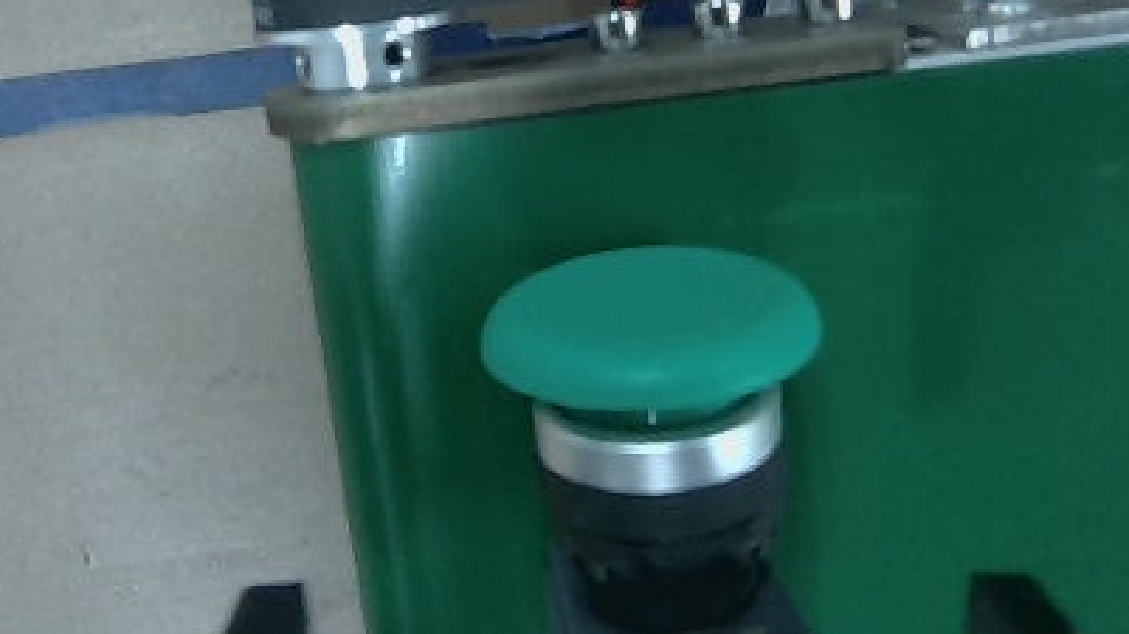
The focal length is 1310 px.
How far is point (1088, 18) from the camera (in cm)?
17.3
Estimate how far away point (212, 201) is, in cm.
23.6
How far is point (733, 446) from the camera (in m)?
0.159
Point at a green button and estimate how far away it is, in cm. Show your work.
Position in the image: (663, 325)
Endpoints: (481, 339), (821, 319)
Span in the image = sqrt((821 - 481)**2 + (339 - 319)**2) = 341 px
Physical span ~ 4.3 cm
Distance from the camera = focal length * physical span / span in the image = 1310 * 4.3 / 341 = 16.5 cm
